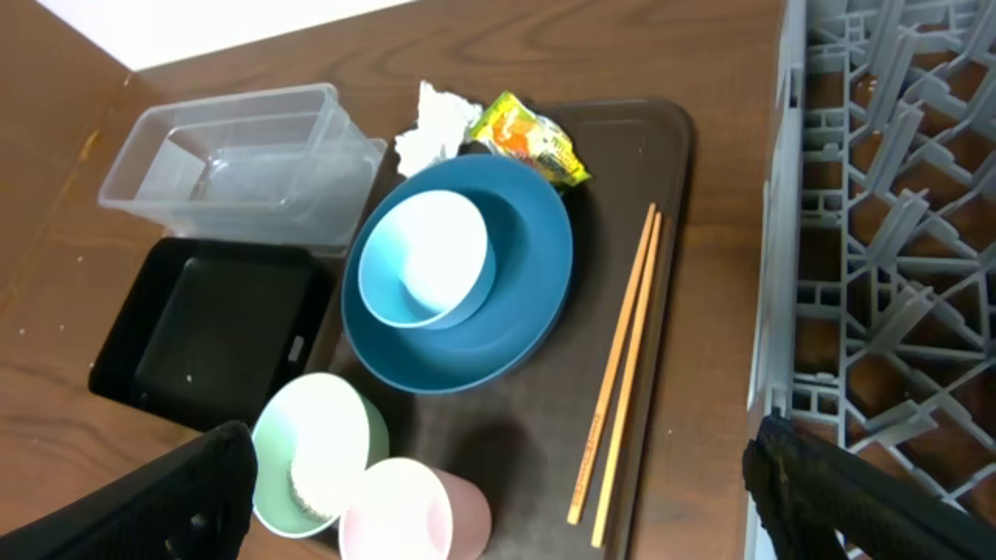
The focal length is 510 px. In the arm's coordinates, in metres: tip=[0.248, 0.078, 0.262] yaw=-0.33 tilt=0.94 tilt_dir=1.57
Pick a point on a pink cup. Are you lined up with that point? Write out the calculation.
Pink cup: at (416, 515)
Where the gripper would land, going straight down: (667, 502)
Offset right in the image ≈ -0.136 m
Offset up in the image ≈ -0.007 m
Image right, in the arm's axes = (cos(yaw), sin(yaw)) = (cos(-0.33), sin(-0.33)) = (0.946, -0.324)
Image up, in the arm's axes = (-sin(yaw), cos(yaw)) = (0.324, 0.946)
Move = offset right × image right + offset up × image up = -0.136 × (0.946, -0.324) + (-0.007) × (0.324, 0.946) = (-0.131, 0.037) m
Goal = tip + move = (0.248, 0.078) + (-0.131, 0.037) = (0.117, 0.115) m
Distance to move = √((-0.131)² + 0.037²) = 0.136 m
Lined up (within 0.02 m)? 0.136 ≥ 0.02, so no
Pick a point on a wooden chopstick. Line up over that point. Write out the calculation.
Wooden chopstick: at (582, 483)
Where the gripper would land, going straight down: (667, 502)
Offset right in the image ≈ -0.052 m
Offset up in the image ≈ 0.013 m
Image right, in the arm's axes = (cos(yaw), sin(yaw)) = (cos(-0.33), sin(-0.33)) = (0.946, -0.324)
Image up, in the arm's axes = (-sin(yaw), cos(yaw)) = (0.324, 0.946)
Move = offset right × image right + offset up × image up = -0.052 × (0.946, -0.324) + 0.013 × (0.324, 0.946) = (-0.045, 0.029) m
Goal = tip + move = (0.248, 0.078) + (-0.045, 0.029) = (0.203, 0.107) m
Distance to move = √((-0.045)² + 0.029²) = 0.054 m
Lined up before the move (within 0.02 m)? 0.054 ≥ 0.02, so no
